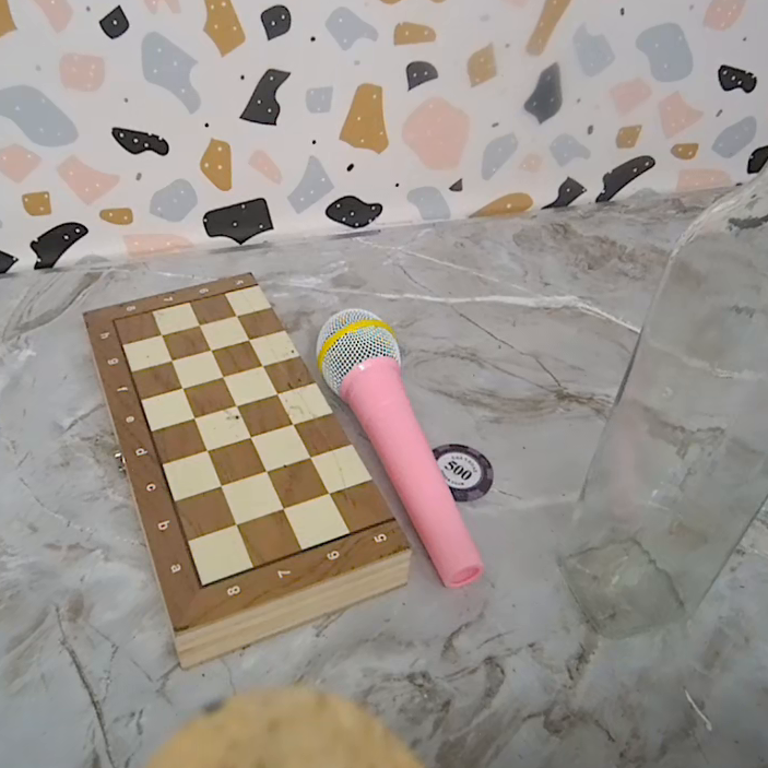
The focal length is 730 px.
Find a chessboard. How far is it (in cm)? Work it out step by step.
Location: (270, 527)
Endpoints: (132, 491), (344, 428)
Span in the image = sqrt((344 - 132)^2 + (491 - 428)^2) = 221 px
Physical span: about 11.9 cm
Depth = focal length * physical span / span in the image = 730 * 11.9 / 221 = 39.3 cm
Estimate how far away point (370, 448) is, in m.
0.437
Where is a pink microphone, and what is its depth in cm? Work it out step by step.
Location: (356, 345)
Endpoints: (340, 311), (447, 584)
Span in the image = sqrt((447 - 340)^2 + (584 - 311)^2) = 293 px
Physical span: about 16.5 cm
Depth = focal length * physical span / span in the image = 730 * 16.5 / 293 = 41.1 cm
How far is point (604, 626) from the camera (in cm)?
36.0
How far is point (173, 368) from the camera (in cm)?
44.8
